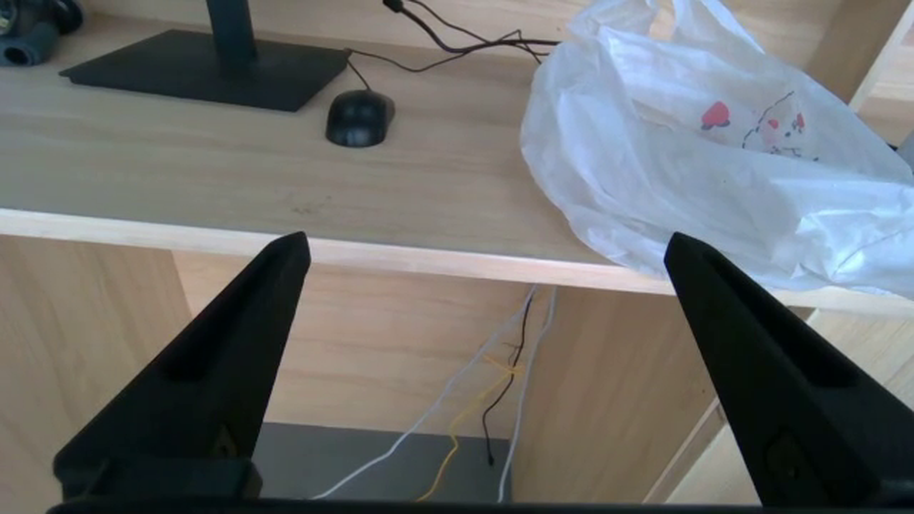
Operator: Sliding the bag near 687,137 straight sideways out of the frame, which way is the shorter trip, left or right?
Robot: Right.
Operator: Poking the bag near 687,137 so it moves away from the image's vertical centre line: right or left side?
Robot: Left.
